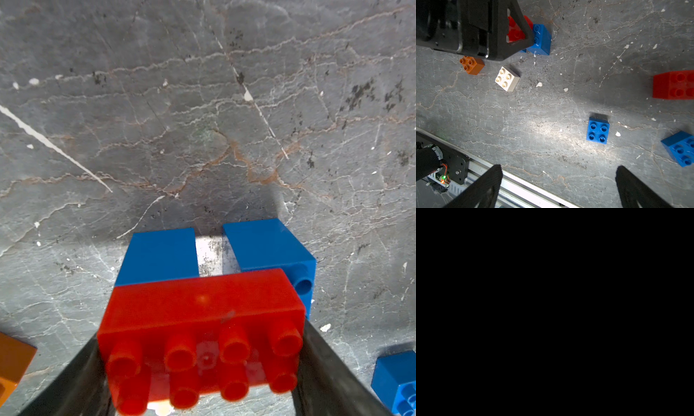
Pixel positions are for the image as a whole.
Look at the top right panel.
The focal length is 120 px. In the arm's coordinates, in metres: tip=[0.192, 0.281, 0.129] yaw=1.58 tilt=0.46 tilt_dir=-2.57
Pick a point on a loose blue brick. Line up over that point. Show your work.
Loose blue brick: pixel (598, 131)
Going straight down, the gripper lands at: (578, 129)
Error right in the image ≈ 0.033 m
Error up in the image ≈ 0.005 m
Image right, in the arm's axes = (cos(yaw), sin(yaw)) = (cos(1.58), sin(1.58)) = (-0.009, 1.000)
Image up, in the arm's axes = (-sin(yaw), cos(yaw)) = (-1.000, -0.009)
Move = error right * image right + error up * image up = 0.033 * (-0.009, 1.000) + 0.005 * (-1.000, -0.009) = (-0.005, 0.033) m
Goal = tip + move = (0.192, 0.281) + (-0.005, 0.033) = (0.187, 0.314) m
Distance to move = sqrt((-0.005)^2 + 0.033^2) = 0.033 m
Already lined up (within 0.02 m)? 0.033 >= 0.02, so no
